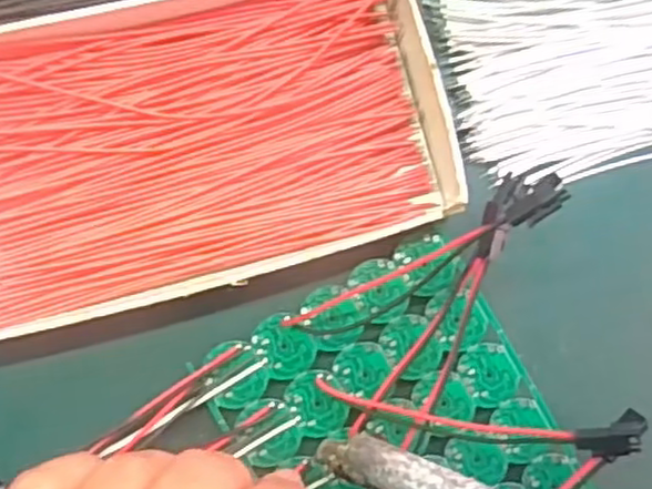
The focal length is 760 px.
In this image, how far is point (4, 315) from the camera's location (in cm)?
24.7

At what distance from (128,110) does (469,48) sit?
0.121 metres

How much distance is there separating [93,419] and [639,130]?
8.51 inches

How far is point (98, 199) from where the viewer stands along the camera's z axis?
0.254 meters

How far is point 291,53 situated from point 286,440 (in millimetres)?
131

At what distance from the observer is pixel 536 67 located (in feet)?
0.887

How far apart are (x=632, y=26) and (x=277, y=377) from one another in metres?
0.180

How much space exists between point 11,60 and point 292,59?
90 millimetres

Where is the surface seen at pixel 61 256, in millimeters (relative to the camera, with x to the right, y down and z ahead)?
(-84, 4, 251)

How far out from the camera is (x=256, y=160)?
0.262 meters

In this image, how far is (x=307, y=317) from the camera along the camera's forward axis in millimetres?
256

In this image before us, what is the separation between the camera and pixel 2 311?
0.248 metres

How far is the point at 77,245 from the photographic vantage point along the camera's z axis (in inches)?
9.91

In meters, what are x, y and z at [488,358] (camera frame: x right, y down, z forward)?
(0.056, 0.040, 0.259)

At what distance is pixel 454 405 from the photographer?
0.256 metres

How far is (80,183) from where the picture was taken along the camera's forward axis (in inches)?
10.03

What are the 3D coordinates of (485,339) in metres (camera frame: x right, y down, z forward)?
(0.055, 0.033, 0.260)
